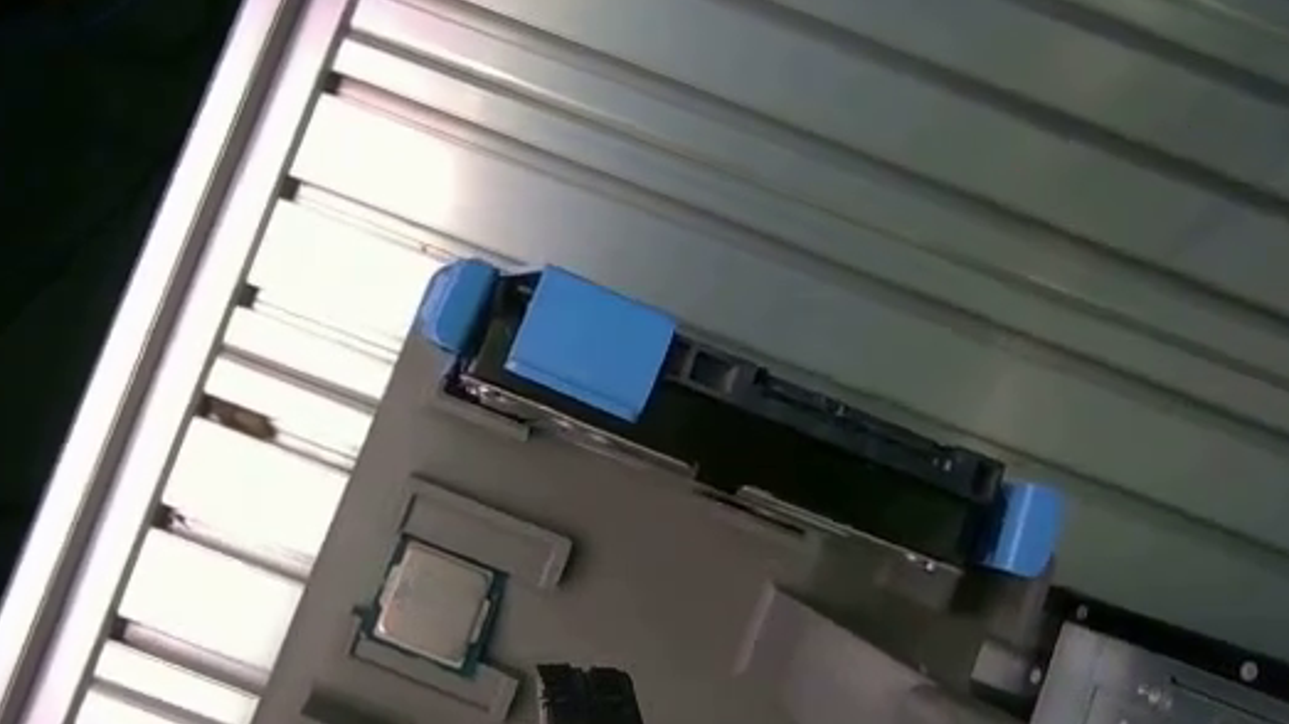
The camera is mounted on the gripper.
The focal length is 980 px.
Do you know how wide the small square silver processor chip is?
34 mm
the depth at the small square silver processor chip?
311 mm
